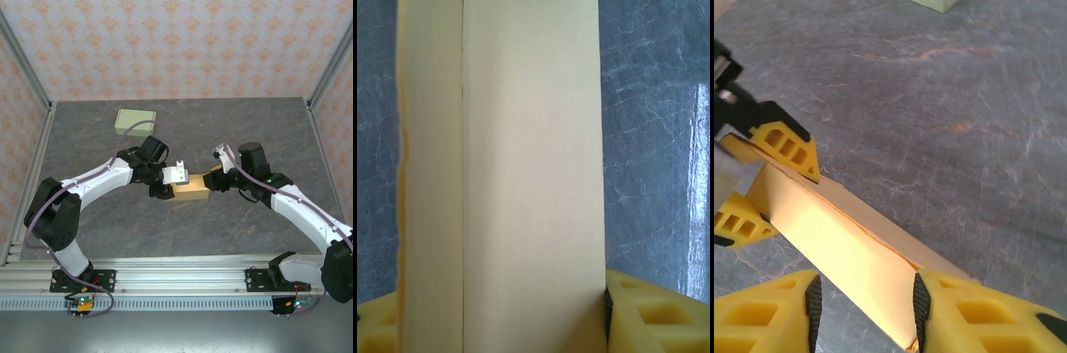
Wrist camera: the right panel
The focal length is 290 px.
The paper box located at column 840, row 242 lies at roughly 16.1cm from the camera.
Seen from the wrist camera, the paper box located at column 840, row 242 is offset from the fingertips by 1.5cm to the left.
